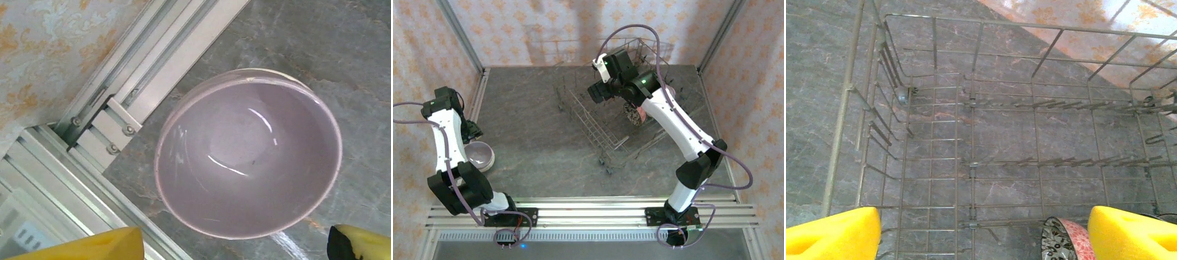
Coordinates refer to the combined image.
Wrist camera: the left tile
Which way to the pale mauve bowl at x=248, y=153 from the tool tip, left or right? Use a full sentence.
From the hand's current position, the pale mauve bowl at x=248, y=153 is to the right.
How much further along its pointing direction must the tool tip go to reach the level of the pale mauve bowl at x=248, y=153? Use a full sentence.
Counting only the direction the gripper points, the pale mauve bowl at x=248, y=153 is ahead of the jaw tips by 0.14 metres.
